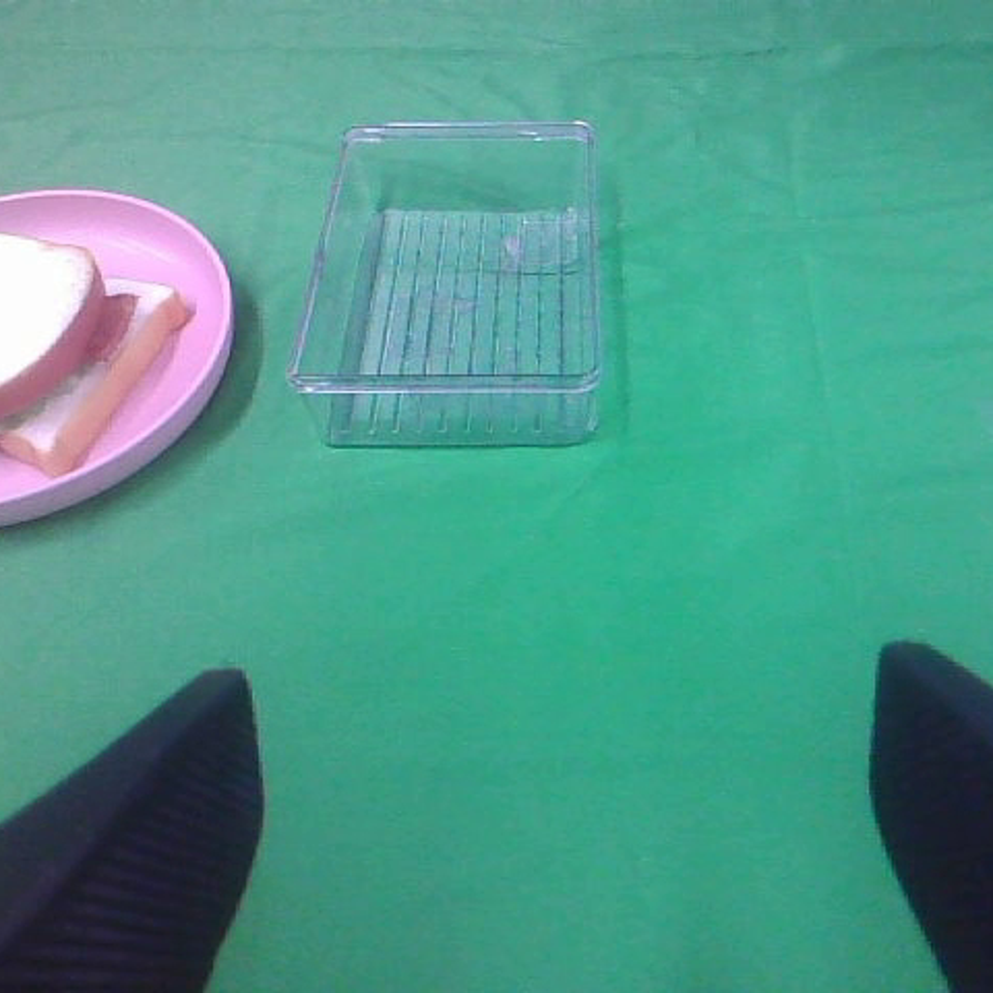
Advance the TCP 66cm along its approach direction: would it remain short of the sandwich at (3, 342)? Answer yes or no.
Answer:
no
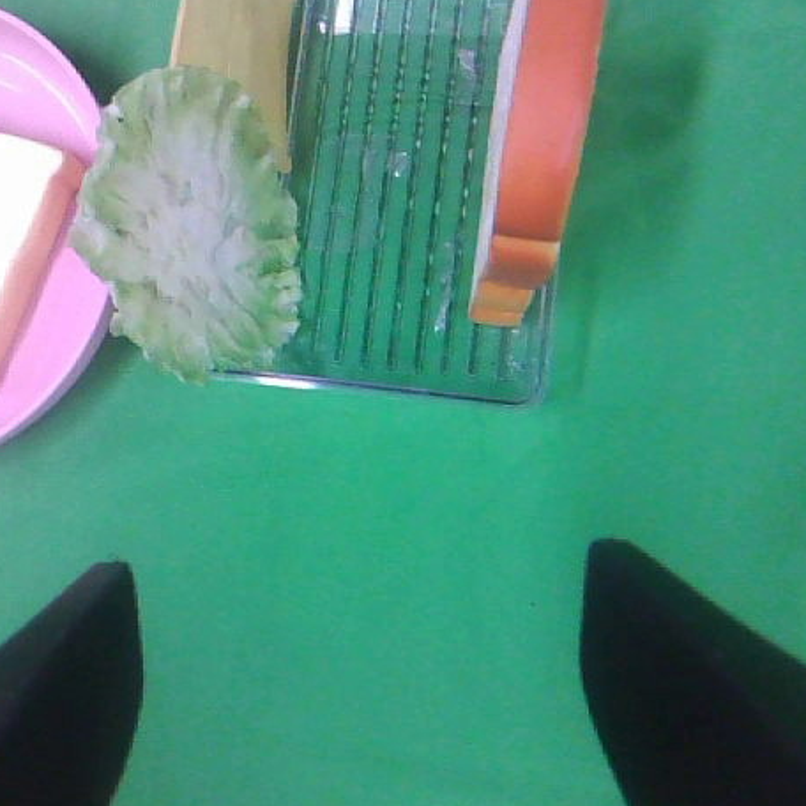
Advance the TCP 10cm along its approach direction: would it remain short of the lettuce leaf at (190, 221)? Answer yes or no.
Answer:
yes
